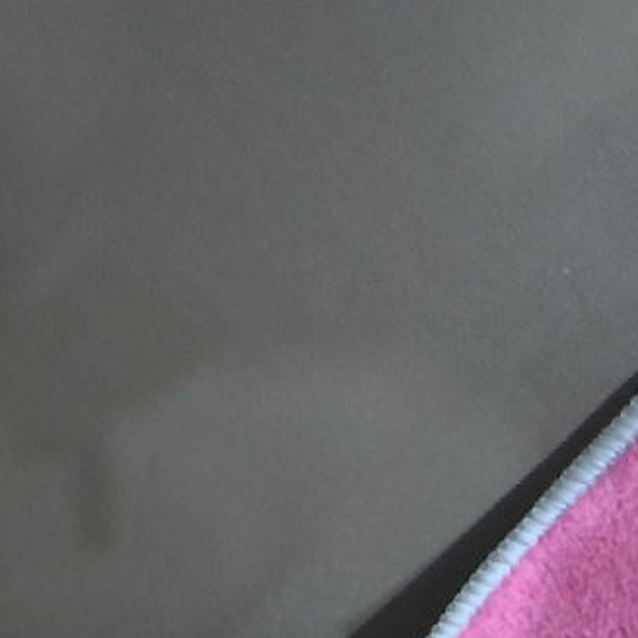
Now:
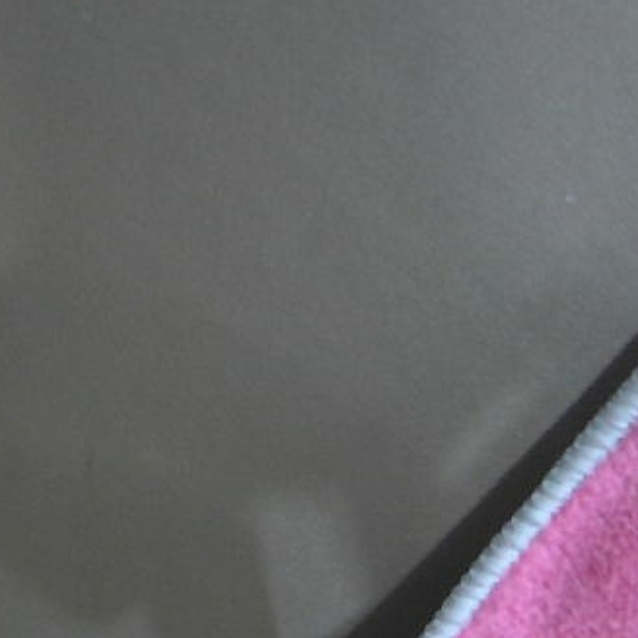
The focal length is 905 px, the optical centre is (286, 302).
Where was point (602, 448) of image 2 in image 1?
[583, 483]
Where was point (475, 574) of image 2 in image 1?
[473, 585]
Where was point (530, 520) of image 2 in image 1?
[520, 540]
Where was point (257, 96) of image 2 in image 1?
[308, 171]
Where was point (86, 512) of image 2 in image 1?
[145, 511]
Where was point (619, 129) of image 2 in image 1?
[611, 215]
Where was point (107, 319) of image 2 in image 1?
[173, 351]
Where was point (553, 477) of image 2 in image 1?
[541, 505]
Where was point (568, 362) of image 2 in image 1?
[559, 408]
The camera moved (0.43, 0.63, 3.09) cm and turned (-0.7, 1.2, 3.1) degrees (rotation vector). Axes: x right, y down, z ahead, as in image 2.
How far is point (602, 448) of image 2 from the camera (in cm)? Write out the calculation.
Same point in image 1: (583, 483)
Lens distortion: small
With the camera's turn undone = (583, 483) rotated by (0.7, -1.2, -3.1) degrees = (570, 455)
Disparity in x = 570 - 602 = -32 px
Pixels from centre = 570 - 286 = 284 px
Depth = (focal length × move right - pixels from centre × move ahead) / disparity = (905 × 0.43 - 284 × 3.09) / (-32) = (389.15 - 877.56) / (-32) = -488.41 / (-32) = 15.3 cm
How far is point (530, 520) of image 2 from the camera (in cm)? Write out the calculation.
Same point in image 1: (520, 540)
Lens distortion: small
With the camera's turn undone = (520, 540) rotated by (0.7, -1.2, -3.1) degrees = (511, 515)
Disparity in x = 511 - 530 = -19 px
Pixels from centre = 511 - 286 = 225 px
Depth = (focal length × move right - pixels from centre × move ahead) / disparity = (905 × 0.43 - 225 × 3.09) / (-19) = (389.15 - 695.25) / (-19) = -306.1 / (-19) = 16.1 cm
